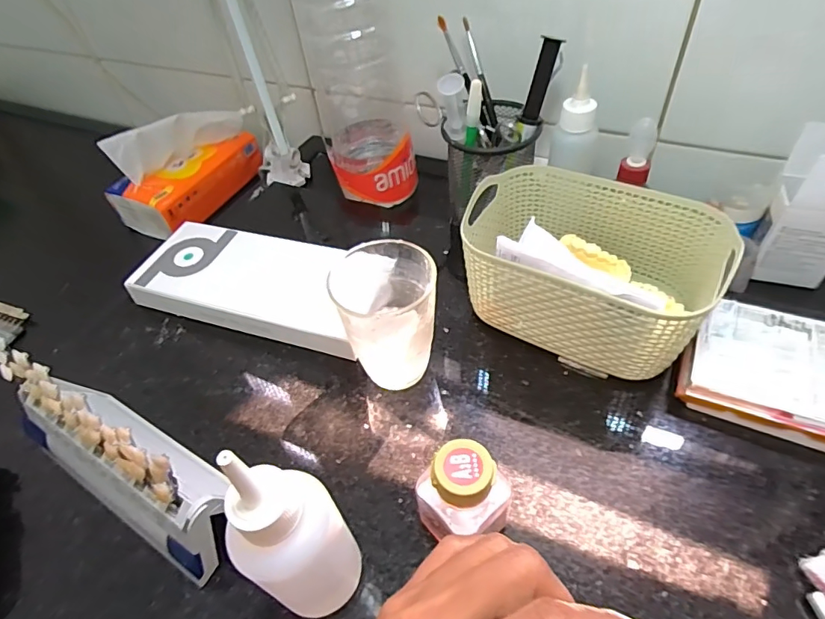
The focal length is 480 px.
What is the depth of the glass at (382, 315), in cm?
33.2
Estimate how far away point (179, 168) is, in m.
0.57
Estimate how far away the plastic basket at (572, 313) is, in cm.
35.9
